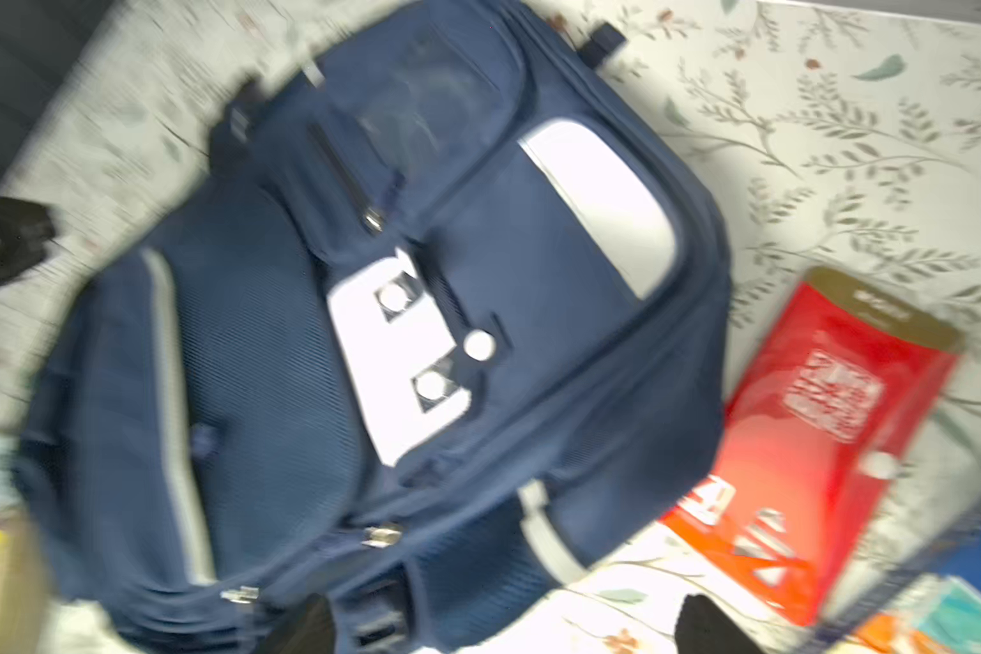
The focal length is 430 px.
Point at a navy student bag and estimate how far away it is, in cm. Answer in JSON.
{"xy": [379, 395], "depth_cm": 23.8}
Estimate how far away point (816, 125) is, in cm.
26.3
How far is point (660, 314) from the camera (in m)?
0.195
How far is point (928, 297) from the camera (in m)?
0.228
